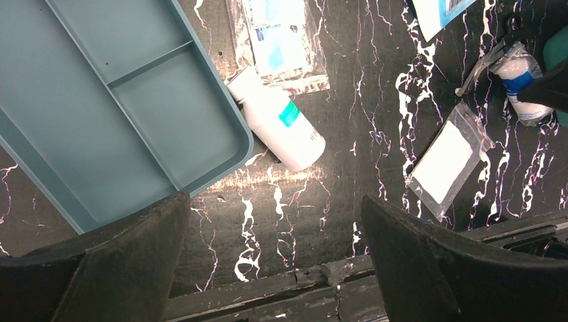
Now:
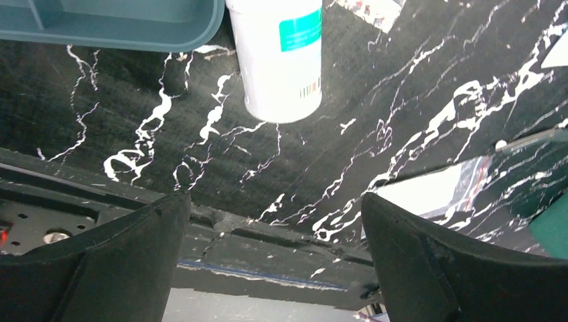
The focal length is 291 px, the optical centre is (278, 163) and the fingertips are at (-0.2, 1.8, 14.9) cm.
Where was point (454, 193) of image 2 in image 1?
[467, 141]
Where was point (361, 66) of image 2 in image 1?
[333, 112]
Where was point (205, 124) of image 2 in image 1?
[276, 204]
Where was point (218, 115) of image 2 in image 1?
[279, 192]
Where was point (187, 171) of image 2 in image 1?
[284, 244]
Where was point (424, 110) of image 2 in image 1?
[389, 108]
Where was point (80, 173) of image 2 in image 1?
[223, 293]
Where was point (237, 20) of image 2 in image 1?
[260, 130]
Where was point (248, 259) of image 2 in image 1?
[375, 302]
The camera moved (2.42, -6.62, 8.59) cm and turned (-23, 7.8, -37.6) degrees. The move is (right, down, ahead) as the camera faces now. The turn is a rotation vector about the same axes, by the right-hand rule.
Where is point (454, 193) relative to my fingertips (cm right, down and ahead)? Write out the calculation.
In image 1: (467, 141)
Lens distortion: small
Corrected for the turn = (467, 141) rotated by (23, -7.8, 37.6) degrees = (433, 138)
Disparity in y = 138 − 193 = -55 px
Pixels from centre = 138 − 163 = -25 px
Depth = (focal length × move down − pixels from centre × move ahead) / disparity = (291 × (-6.62) − (-25) × 8.59) / (-55) = (-1926.42 − (-214.75)) / (-55) = -1711.67 / (-55) = 31.1 cm
Right of the camera ≈ 19.1 cm
Down from the camera ≈ 3.2 cm
From the fingertips = (right, down, depth) − fingertips = (19.1, 3.2, 31.1) − (-0.2, 1.8, 14.9) = (19.3, 1.4, 16.2) cm
Would the fingertips close on that exact spot? no
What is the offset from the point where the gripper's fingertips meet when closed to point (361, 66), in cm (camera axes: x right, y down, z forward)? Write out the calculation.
In image 1: (333, 112)
Lens distortion: small
Corrected for the turn = (333, 112) rotated by (23, -7.8, 37.6) degrees = (361, 27)
Disparity in y = 27 − 66 = -39 px
Pixels from centre = 27 − 163 = -136 px
Depth = (focal length × move down − pixels from centre × move ahead) / disparity = (291 × (-6.62) − (-136) × 8.59) / (-39) = (-1926.42 − (-1168.24)) / (-39) = -758.18 / (-39) = 19.4 cm
Right of the camera = (x − centre x) × depth / focal length = (361 − 278) × 19.4 / 291 = 5.5 cm
Down from the camera = (y − centre y) × depth / focal length = (66 − 163) × 19.4 / 291 = -6.5 cm
From the fingertips = (right, down, depth) − fingertips = (5.5, -6.5, 19.4) − (-0.2, 1.8, 14.9) = (5.7, -8.3, 4.5) cm
Would the fingertips close on that exact spot? no
